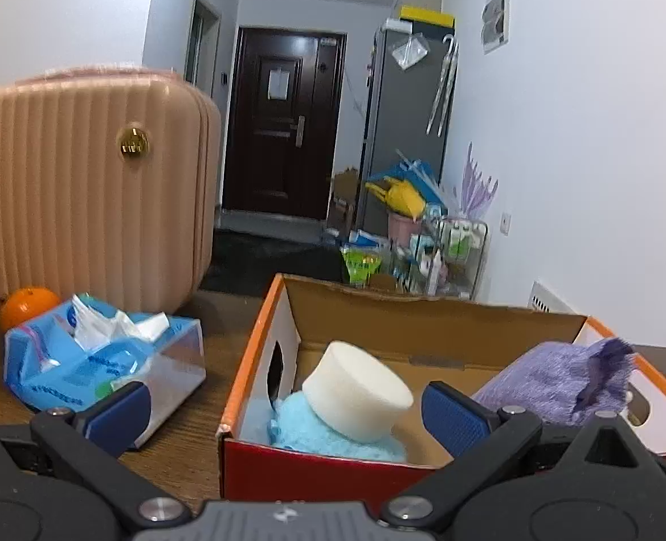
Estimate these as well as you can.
Point (604, 393) vs point (0, 258), which is nearer the lens? Return JSON.
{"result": "point (604, 393)"}

Point (303, 434) or point (52, 87): which one is nearer the camera? Return JSON.
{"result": "point (303, 434)"}

Find out if point (441, 79) is farther than 180 cm from the camera
Return JSON.
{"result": true}

